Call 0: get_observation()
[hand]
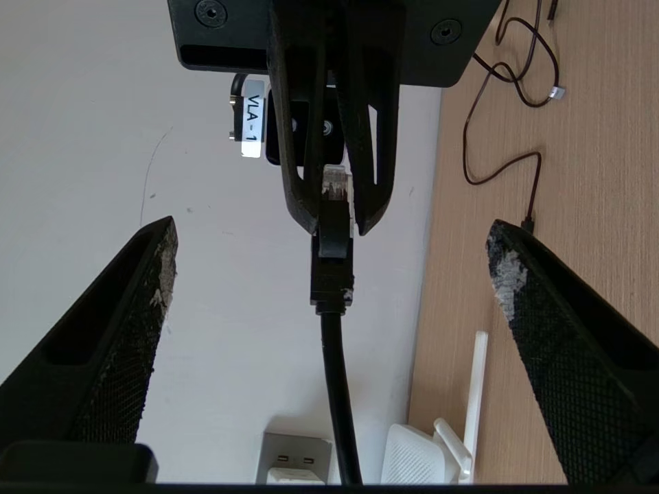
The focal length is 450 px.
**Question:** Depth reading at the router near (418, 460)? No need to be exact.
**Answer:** 483mm

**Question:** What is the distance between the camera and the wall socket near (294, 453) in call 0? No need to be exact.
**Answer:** 528mm

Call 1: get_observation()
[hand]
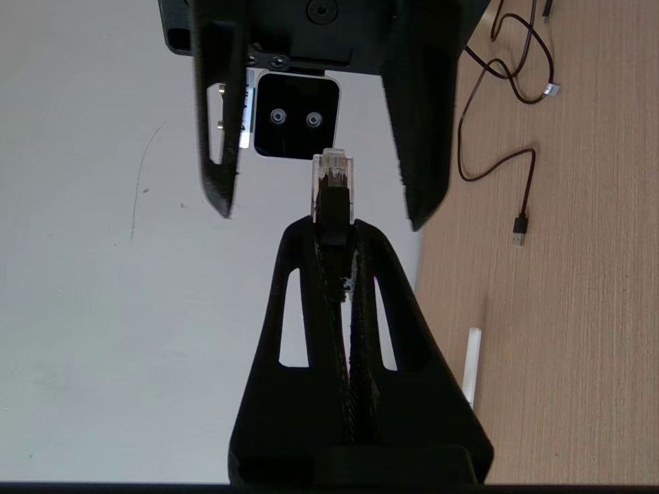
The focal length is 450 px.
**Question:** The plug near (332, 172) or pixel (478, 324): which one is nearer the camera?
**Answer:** the plug near (332, 172)

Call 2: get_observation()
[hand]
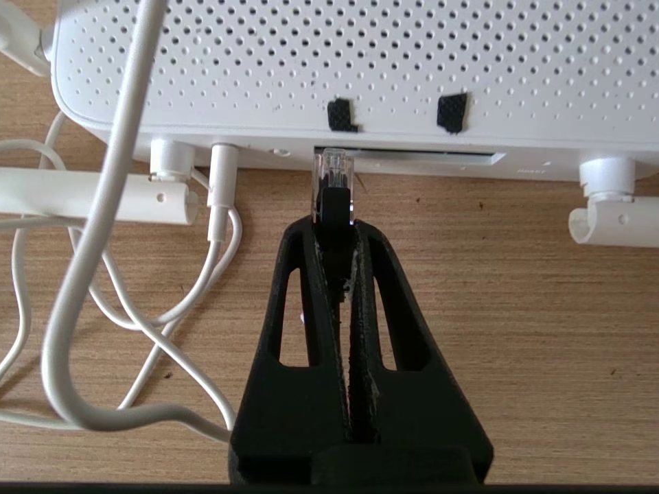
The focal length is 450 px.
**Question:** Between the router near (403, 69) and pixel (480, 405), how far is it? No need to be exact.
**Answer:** 107mm

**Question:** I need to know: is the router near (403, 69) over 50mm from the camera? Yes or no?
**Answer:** yes

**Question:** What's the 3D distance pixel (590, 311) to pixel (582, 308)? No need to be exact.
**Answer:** 3mm

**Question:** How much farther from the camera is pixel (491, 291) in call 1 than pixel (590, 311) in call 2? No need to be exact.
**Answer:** 331mm

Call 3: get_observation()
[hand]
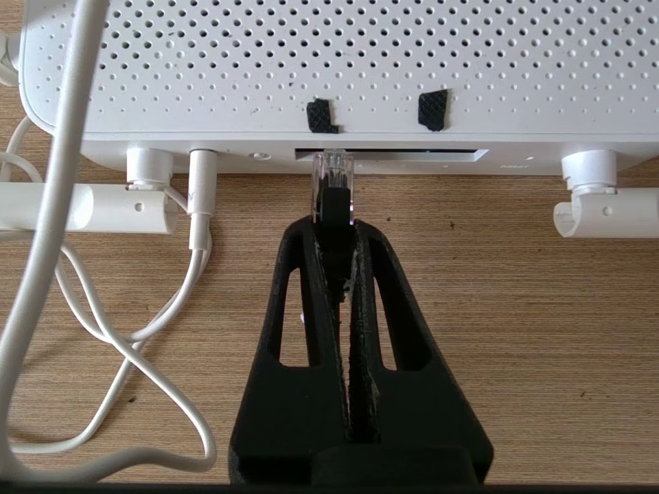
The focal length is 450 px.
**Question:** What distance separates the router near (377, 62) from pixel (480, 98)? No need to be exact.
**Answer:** 30mm

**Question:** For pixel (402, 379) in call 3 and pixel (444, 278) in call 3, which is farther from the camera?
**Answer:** pixel (444, 278) in call 3

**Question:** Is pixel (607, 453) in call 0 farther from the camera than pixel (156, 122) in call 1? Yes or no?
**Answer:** no

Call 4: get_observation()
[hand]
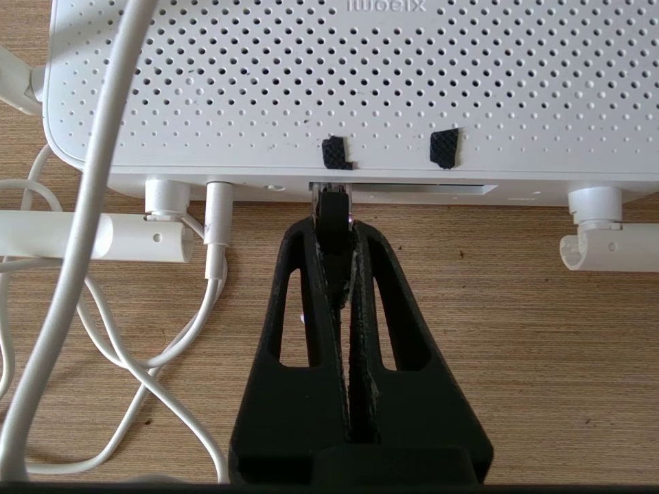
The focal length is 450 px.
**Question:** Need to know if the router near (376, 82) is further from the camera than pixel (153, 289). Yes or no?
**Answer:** no

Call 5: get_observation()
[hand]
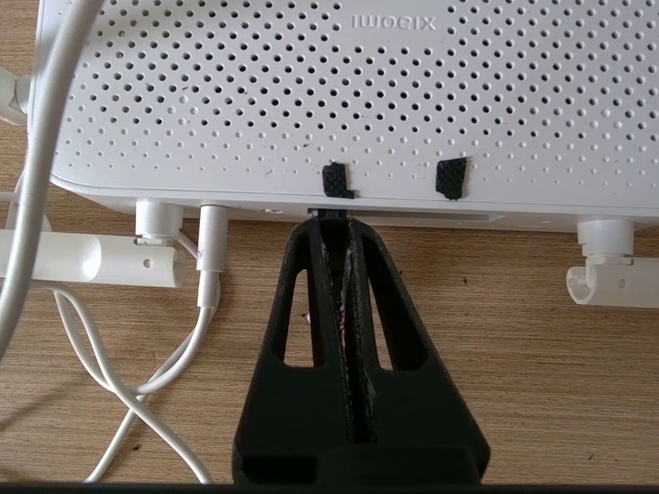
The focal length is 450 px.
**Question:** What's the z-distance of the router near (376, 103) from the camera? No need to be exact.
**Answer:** 120mm

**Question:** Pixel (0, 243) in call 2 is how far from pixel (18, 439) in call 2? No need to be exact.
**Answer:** 71mm

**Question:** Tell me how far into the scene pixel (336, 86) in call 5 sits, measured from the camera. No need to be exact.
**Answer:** 120mm

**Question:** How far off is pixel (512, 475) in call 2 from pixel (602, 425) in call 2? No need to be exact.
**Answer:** 33mm

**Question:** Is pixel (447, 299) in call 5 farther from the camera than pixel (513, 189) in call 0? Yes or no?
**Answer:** no

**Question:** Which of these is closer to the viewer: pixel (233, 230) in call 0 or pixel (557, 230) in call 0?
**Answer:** pixel (557, 230) in call 0

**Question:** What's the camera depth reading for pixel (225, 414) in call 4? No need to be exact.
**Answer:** 149mm

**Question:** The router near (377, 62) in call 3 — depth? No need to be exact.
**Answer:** 123mm

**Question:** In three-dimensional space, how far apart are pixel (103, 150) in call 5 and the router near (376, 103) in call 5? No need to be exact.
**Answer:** 76mm

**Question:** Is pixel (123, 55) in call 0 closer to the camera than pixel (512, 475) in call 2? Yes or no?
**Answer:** no

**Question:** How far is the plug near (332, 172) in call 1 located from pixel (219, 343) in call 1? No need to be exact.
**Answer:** 451mm

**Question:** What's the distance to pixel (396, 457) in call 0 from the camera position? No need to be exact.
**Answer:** 518mm

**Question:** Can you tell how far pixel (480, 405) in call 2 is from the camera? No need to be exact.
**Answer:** 148mm

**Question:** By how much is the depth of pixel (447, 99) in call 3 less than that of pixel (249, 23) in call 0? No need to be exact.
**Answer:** 34mm

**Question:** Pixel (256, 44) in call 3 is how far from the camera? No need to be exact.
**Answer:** 124mm

